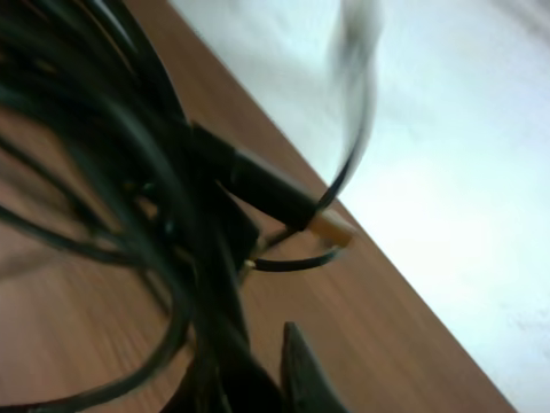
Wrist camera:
Give me the range from the camera to the spot at pixel 295,80.
61.0 centimetres.
Give me the range from the camera to the spot at pixel 448,104.
42.9 centimetres.
Give me the range from the camera to the spot at pixel 295,140.
67.9 centimetres.
Give me the range from the camera to the spot at pixel 187,115.
65.5 centimetres.
Give me the range from the camera to the spot at pixel 513,101.
37.5 centimetres.
Give me the range from the camera to the spot at pixel 339,154.
60.4 centimetres.
